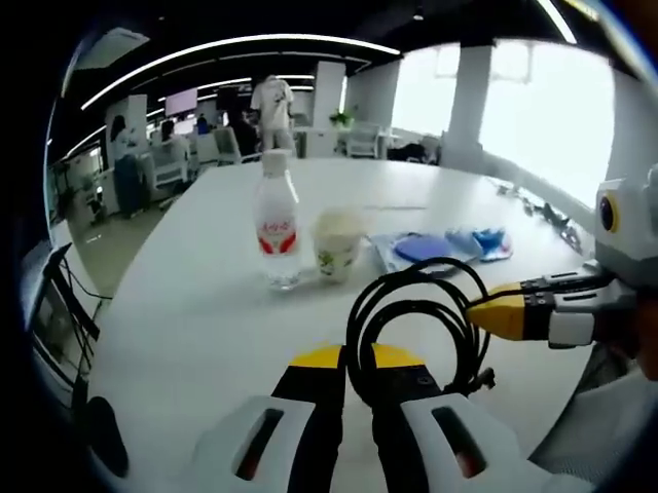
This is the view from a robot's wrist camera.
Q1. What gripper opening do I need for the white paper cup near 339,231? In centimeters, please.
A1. Roughly 6.1 centimeters

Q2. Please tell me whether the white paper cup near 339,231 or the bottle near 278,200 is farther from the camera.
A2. The white paper cup

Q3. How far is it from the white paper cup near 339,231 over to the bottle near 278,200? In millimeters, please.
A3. Roughly 89 millimeters

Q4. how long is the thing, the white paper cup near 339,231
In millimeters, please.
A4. Roughly 102 millimeters

